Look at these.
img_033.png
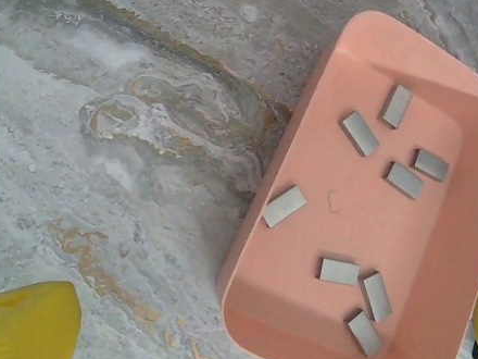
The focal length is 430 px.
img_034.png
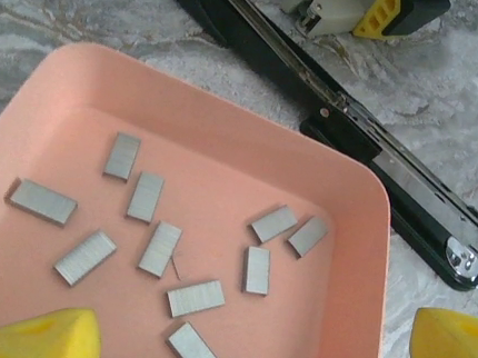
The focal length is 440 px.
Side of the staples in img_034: left.
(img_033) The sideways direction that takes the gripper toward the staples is right.
